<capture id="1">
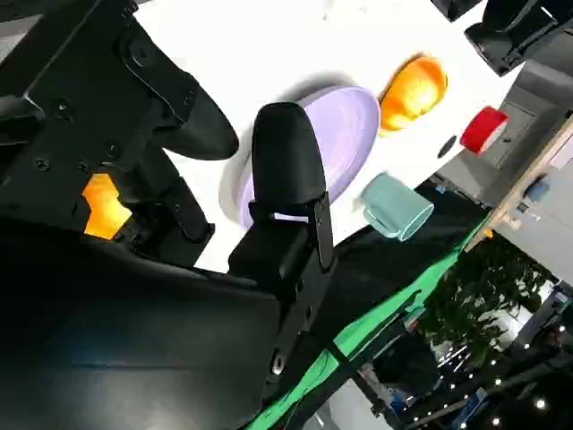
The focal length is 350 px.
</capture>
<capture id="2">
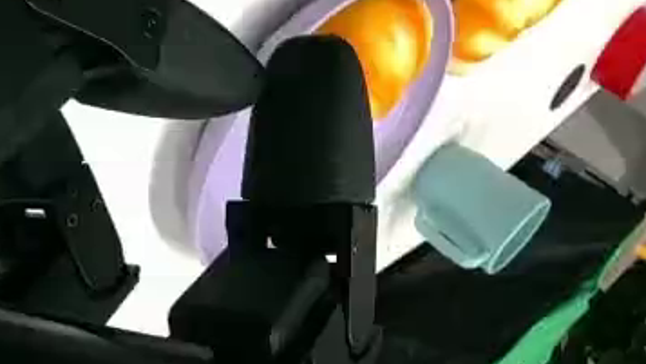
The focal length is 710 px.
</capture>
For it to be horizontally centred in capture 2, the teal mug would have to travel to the left.
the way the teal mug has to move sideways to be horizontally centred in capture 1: left.
